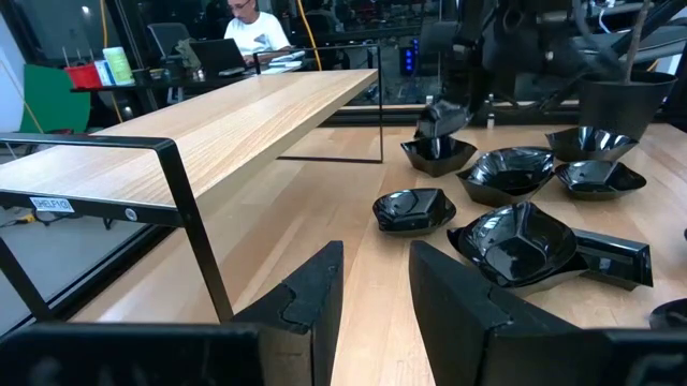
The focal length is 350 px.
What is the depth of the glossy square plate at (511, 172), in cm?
38.8
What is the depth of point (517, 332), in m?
0.057
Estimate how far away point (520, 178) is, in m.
0.404
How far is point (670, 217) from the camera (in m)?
0.365
